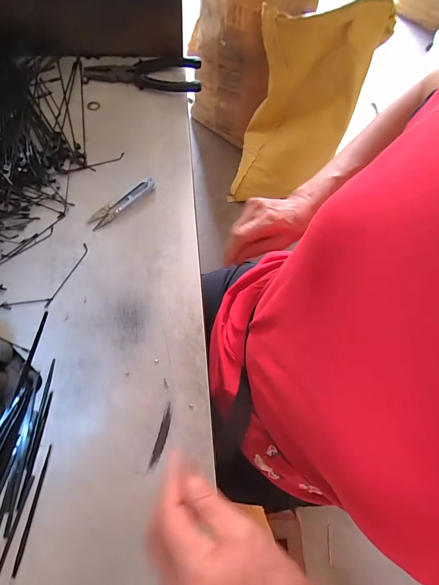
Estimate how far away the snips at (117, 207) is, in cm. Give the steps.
Endpoints: (90, 224), (152, 178)
Physical size: about 10.0 cm
Size in pixels = sqrt((152 - 90)^2 + (224 - 178)^2) = 77 px
Focal length: about 290 px
Depth = focal length * physical size / size in pixels = 290 * 10.0 / 77 = 37.7 cm
